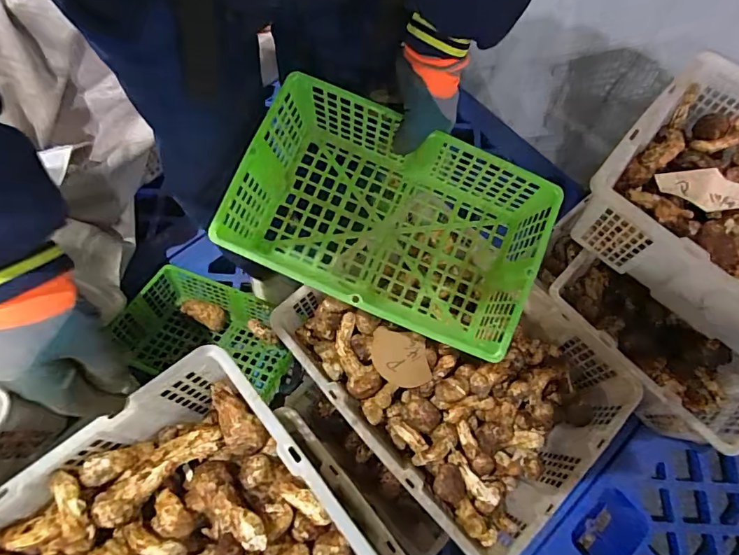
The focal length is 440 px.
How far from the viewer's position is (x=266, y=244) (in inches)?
22.78

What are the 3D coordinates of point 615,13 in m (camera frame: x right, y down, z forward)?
(0.490, -0.525, 0.833)

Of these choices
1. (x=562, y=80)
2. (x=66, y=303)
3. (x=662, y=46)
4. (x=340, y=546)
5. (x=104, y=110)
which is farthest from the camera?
(x=562, y=80)

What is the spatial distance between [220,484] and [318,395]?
16.20 inches

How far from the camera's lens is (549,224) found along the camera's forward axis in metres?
0.486

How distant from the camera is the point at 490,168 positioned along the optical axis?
51.5cm

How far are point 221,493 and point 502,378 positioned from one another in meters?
0.425

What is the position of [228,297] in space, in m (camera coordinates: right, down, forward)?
(-0.305, 0.043, 0.997)

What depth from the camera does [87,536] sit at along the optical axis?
1.565 feet

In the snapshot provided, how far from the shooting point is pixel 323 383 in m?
0.657

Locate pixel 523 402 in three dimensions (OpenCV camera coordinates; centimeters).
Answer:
(25.4, 20.5, 71.0)

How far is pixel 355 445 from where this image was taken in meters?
0.831

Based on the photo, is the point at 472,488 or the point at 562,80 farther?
the point at 562,80

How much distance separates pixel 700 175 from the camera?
690 mm

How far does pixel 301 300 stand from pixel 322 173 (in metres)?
0.224

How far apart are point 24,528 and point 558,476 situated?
0.644 m

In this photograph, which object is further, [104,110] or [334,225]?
[104,110]

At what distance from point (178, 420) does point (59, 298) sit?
25.9 centimetres

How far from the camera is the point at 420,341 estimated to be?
68.3cm

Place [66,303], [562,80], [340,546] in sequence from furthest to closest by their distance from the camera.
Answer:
1. [562,80]
2. [340,546]
3. [66,303]

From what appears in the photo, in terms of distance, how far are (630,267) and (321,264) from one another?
0.494 m

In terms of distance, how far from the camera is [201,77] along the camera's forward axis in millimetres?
437

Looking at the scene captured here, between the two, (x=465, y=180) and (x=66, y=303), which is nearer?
(x=66, y=303)
